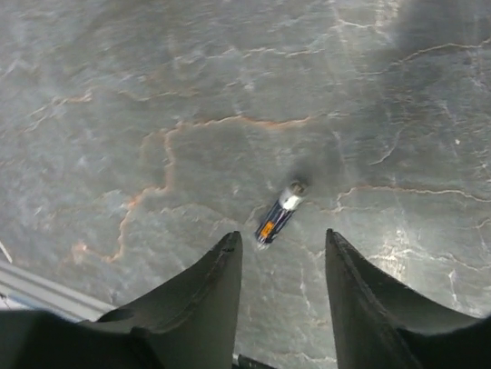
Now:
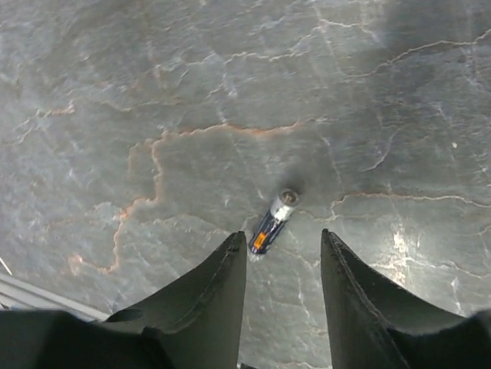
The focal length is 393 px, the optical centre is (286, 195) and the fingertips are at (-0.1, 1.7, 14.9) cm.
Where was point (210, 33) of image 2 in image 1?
[230, 28]
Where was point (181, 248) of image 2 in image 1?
[188, 237]
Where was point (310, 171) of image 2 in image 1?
[319, 163]
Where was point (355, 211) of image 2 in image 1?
[360, 203]
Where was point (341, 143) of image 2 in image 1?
[351, 137]
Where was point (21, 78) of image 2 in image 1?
[40, 66]
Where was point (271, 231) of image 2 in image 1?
[279, 220]
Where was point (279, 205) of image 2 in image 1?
[287, 195]
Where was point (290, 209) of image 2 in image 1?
[299, 199]
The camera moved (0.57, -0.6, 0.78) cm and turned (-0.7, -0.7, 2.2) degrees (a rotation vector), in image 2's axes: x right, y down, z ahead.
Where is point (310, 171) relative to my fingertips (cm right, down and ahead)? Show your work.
Match in image 1: (319, 163)
Lens distortion: small
Corrected for the turn = (319, 163) rotated by (0.7, 0.7, -2.2) degrees = (323, 157)
Parallax in y = 157 - 171 = -14 px
Pixels from centre = 157 - 195 = -38 px
Depth = (focal length * move down - pixels from centre * move ahead) / parallax = (393 * (-0.6) - (-38) * 0.78) / (-14) = (-235.8 - (-29.64)) / (-14) = -206.16 / (-14) = 14.7 cm
Right of the camera = (x - centre x) * depth / focal length = (310 - 286) * 14.7 / 393 = 0.9 cm
Down from the camera = (y - centre y) * depth / focal length = (171 - 195) * 14.7 / 393 = -0.9 cm
Offset = (right, down, depth) - fingertips = (0.9, -0.9, 14.7) - (-0.1, 1.7, 14.9) = (1.0, -2.6, -0.2) cm
Between the fingers? no
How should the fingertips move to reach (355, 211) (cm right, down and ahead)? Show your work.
Match in image 1: (360, 203)
Lens distortion: small
Corrected for the turn = (360, 203) rotated by (0.7, 0.7, -2.2) degrees = (365, 195)
Parallax in y = 195 - 211 = -16 px
Pixels from centre = 195 - 195 = 0 px
Depth = (focal length * move down - pixels from centre * move ahead) / parallax = (393 * (-0.6) - 0 * 0.78) / (-16) = (-235.8 - 0) / (-16) = -235.8 / (-16) = 14.7 cm
Right of the camera = (x - centre x) * depth / focal length = (355 - 286) * 14.7 / 393 = 2.6 cm
Down from the camera = (y - centre y) * depth / focal length = (211 - 195) * 14.7 / 393 = 0.6 cm
Offset = (right, down, depth) - fingertips = (2.6, 0.6, 14.7) - (-0.1, 1.7, 14.9) = (2.7, -1.1, -0.2) cm
Between the fingers? maybe
